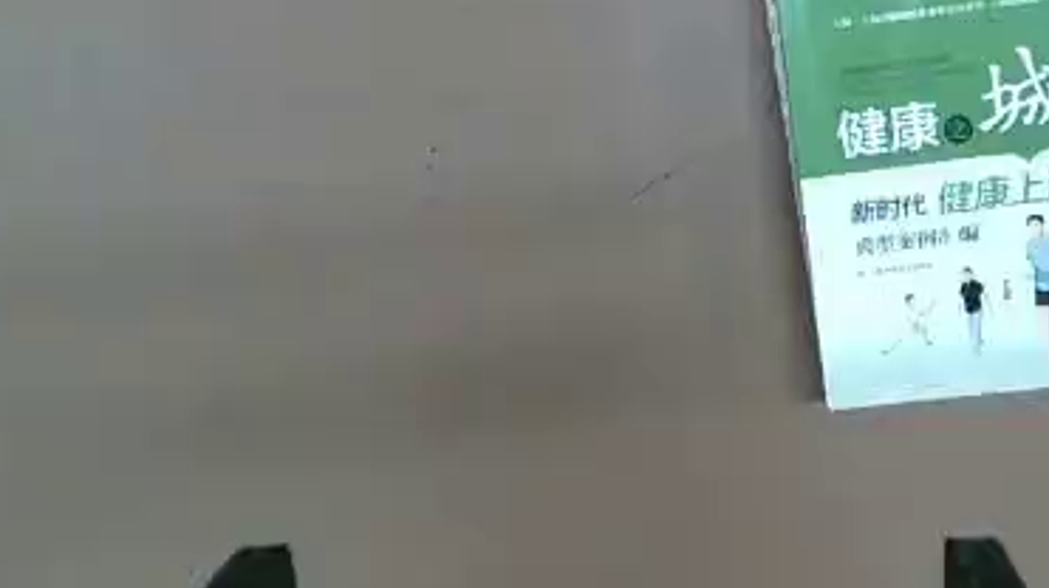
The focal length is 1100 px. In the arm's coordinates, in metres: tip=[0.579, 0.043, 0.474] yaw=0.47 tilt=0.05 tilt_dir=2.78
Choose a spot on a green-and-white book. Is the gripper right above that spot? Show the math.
Green-and-white book: at (962, 162)
Going straight down, the gripper lands at: (707, 195)
Error right in the image ≈ 0.135 m
Error up in the image ≈ 0.021 m
Image right, in the arm's axes = (cos(yaw), sin(yaw)) = (cos(0.47), sin(0.47)) = (0.892, 0.453)
Image up, in the arm's axes = (-sin(yaw), cos(yaw)) = (-0.453, 0.892)
Move = error right × image right + error up × image up = 0.135 × (0.892, 0.453) + 0.021 × (-0.453, 0.892) = (0.111, 0.080) m
Target = tip + move = (0.579, 0.043) + (0.111, 0.080) = (0.690, 0.123) m
Length of the move = √(0.111² + 0.080²) = 0.137 m
Lined up (within 0.02 m)? 0.137 ≥ 0.02, so no
